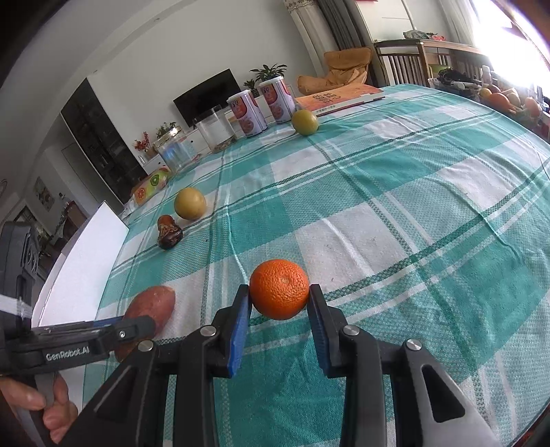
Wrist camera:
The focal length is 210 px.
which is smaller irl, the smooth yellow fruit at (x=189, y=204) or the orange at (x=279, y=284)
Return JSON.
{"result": "orange"}

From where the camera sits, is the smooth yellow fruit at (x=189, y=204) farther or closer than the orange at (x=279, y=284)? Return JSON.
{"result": "farther"}

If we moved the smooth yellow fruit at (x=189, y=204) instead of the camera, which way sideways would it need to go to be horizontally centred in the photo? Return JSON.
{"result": "right"}

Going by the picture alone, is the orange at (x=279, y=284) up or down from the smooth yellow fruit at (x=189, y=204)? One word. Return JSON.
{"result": "down"}

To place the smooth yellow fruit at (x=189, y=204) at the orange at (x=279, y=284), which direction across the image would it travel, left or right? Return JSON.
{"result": "right"}

